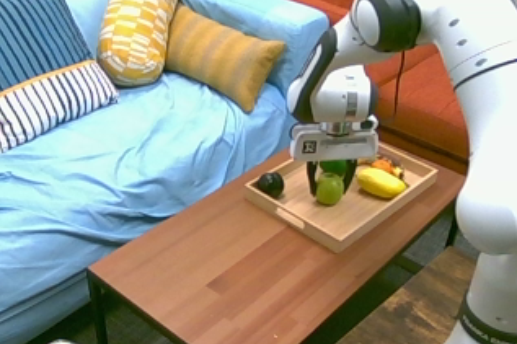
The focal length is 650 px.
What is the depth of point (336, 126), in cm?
141.0
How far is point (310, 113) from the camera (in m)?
1.284
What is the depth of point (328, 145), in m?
1.458
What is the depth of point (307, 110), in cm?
127.8
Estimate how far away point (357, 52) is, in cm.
112.6
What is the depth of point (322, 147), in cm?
145.8
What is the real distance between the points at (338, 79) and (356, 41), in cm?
19.0
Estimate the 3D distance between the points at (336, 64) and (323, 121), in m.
0.169
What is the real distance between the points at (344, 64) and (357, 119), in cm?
18.8
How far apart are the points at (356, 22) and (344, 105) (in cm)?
21.5
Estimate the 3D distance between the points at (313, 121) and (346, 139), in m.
0.185
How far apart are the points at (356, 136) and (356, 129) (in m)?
0.031
